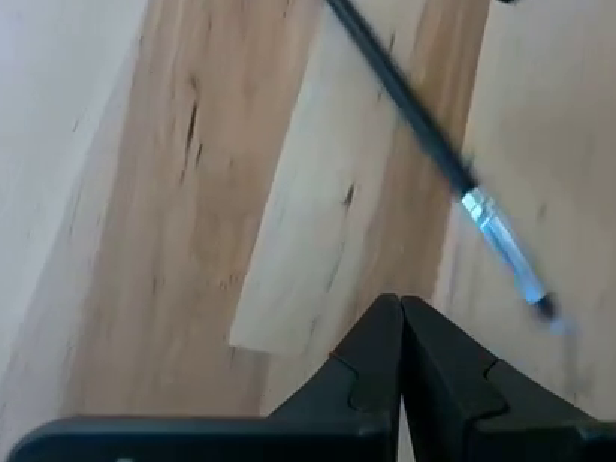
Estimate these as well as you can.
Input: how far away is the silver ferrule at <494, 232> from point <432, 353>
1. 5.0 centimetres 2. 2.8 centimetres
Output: 1
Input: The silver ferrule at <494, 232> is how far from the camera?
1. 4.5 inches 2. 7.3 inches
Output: 1
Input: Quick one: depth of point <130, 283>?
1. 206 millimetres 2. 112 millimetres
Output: 2
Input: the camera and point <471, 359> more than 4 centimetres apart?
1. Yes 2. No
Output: 1
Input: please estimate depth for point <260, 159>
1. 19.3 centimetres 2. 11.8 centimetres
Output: 2
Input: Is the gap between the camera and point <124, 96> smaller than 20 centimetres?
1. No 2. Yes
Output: 2
